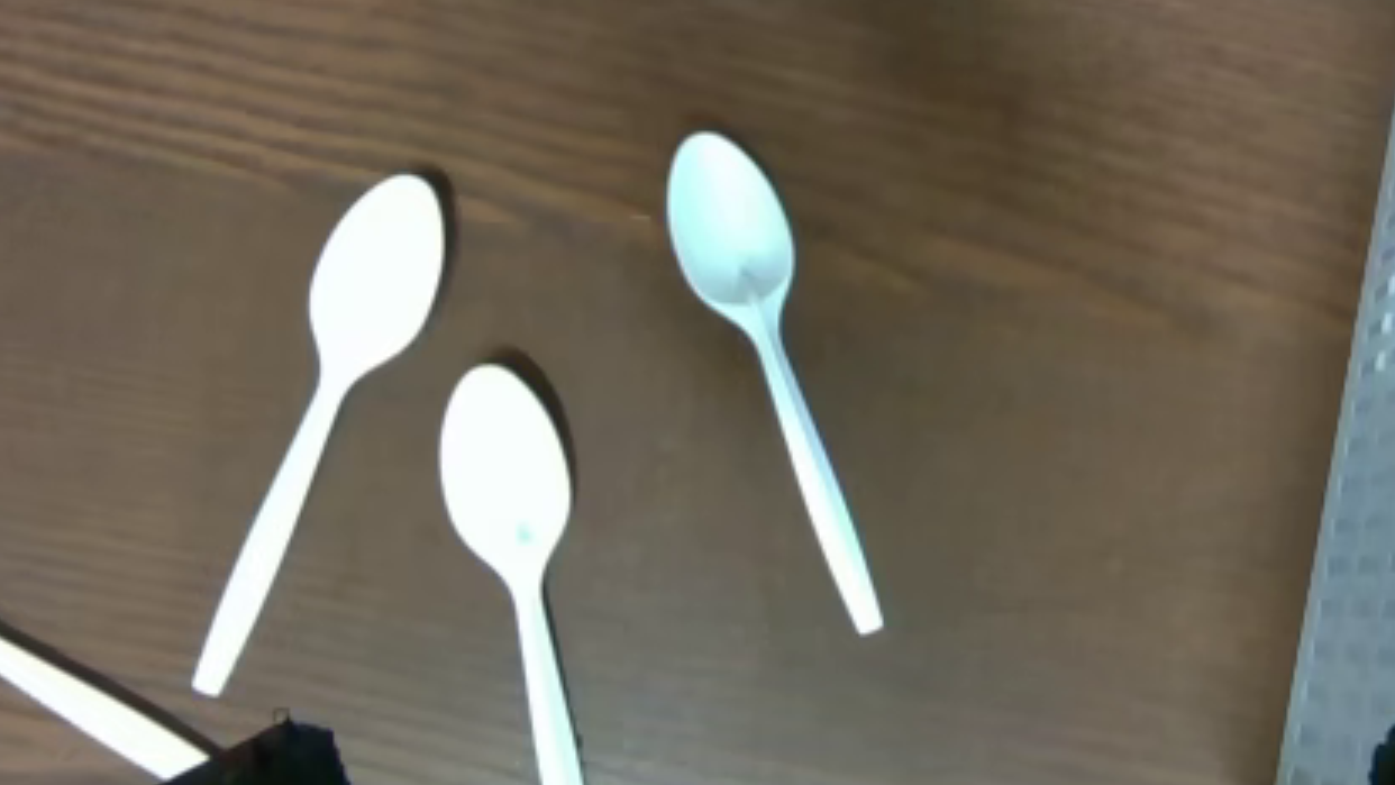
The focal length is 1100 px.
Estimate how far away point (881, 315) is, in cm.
36.8
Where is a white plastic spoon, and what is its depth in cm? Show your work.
Pixel: (379, 267)
Edges: (199, 692), (418, 181)
Size in pixels = √((418 − 199)² + (692 − 181)²) = 556 px
Real size ≈ 17.1 cm
Depth = focal length × real size / size in pixels = 1100 × 17.1 / 556 = 33.8 cm
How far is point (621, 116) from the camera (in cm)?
37.0
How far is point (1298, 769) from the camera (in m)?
0.344
